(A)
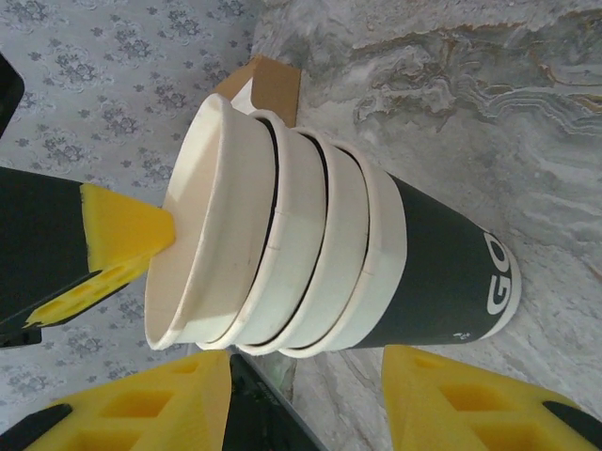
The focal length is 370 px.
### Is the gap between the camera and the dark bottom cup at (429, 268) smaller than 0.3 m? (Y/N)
Y

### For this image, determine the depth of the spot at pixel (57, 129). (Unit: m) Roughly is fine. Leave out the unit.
0.51

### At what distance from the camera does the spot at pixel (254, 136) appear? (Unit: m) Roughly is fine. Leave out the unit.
0.11

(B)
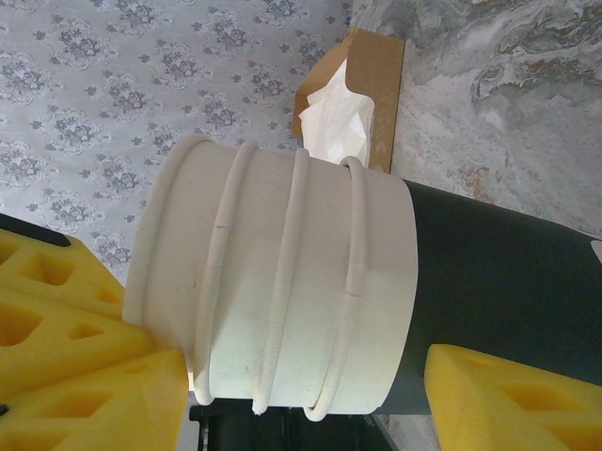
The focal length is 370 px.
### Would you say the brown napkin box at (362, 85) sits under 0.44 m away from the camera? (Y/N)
Y

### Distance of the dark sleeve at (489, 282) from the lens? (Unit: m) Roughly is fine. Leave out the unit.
0.10

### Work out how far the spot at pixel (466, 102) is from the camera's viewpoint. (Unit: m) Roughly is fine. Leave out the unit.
0.26

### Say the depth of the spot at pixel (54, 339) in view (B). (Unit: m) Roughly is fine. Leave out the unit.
0.07

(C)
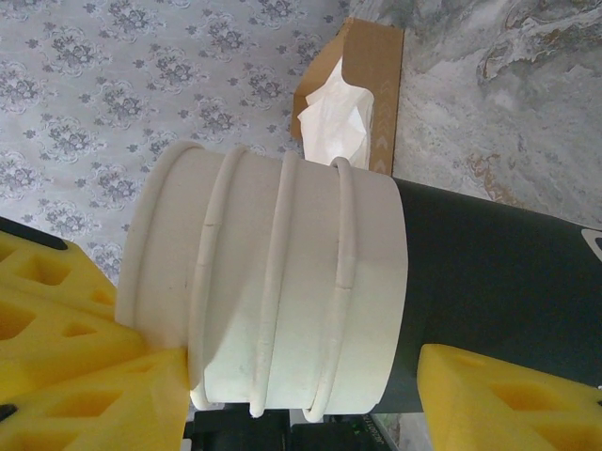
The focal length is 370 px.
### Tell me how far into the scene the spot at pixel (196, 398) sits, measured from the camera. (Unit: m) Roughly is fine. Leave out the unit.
0.09

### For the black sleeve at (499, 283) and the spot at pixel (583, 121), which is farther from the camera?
spot at pixel (583, 121)

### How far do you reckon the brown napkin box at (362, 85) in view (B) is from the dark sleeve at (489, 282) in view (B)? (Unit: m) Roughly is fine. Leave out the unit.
0.28

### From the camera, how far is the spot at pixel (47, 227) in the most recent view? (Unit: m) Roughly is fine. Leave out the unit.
0.51

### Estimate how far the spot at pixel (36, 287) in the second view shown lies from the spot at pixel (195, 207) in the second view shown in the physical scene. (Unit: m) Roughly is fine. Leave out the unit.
0.04

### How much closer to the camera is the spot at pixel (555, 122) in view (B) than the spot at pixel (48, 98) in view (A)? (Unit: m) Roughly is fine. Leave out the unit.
0.31

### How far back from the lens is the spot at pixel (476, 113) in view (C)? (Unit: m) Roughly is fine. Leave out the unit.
0.23

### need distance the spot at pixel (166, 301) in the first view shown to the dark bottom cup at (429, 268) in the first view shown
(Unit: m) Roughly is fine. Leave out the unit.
0.10

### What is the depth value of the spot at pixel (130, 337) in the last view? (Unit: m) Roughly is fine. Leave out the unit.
0.09

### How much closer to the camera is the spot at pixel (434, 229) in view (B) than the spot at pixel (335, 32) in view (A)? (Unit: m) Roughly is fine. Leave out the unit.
0.26

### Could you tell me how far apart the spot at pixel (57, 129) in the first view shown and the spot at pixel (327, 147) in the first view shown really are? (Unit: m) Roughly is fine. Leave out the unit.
0.53

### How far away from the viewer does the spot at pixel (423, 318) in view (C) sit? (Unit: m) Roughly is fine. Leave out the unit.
0.09

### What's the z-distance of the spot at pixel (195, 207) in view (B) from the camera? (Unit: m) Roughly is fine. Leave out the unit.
0.09

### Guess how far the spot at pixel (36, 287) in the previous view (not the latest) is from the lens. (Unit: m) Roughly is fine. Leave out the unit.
0.08

